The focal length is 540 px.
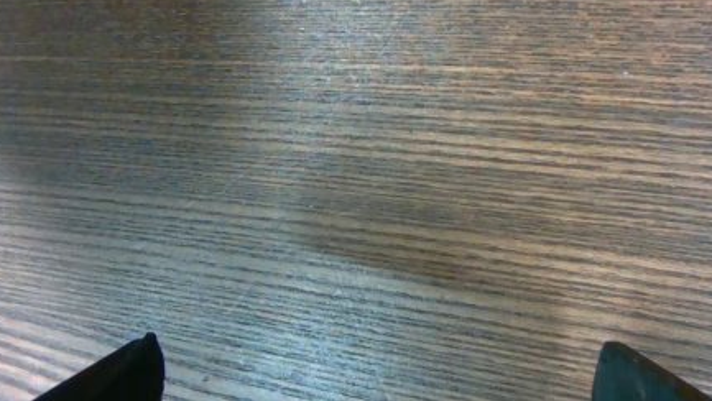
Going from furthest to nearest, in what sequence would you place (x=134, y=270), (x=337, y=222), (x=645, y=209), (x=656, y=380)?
1. (x=134, y=270)
2. (x=337, y=222)
3. (x=645, y=209)
4. (x=656, y=380)

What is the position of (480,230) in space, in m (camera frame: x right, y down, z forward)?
(0.026, 0.006, 0.109)

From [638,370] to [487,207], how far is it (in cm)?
4.0

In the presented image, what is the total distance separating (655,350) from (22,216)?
6.32 inches

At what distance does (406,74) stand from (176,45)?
0.055 metres

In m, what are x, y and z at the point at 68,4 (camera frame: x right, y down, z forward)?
(-0.071, -0.049, 0.131)

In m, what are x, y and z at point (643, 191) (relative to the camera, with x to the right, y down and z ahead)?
(0.054, -0.002, 0.097)

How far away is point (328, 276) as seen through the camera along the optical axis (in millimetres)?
123

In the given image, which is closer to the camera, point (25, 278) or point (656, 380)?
point (656, 380)

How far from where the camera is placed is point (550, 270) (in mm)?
106

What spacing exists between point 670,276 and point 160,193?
11.4cm

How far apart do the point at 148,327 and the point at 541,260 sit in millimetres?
102

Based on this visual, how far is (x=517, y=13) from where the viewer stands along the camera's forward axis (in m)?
0.097

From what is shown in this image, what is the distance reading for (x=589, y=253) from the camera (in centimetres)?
10.2

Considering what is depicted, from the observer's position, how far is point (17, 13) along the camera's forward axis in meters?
0.137

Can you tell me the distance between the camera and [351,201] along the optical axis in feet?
0.384

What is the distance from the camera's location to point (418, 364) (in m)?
0.120

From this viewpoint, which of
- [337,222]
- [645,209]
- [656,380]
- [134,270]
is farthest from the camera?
[134,270]

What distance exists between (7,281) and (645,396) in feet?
0.542

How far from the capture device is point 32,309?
0.158 m

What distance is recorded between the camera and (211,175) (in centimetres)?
12.8

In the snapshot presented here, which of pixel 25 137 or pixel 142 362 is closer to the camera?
pixel 142 362
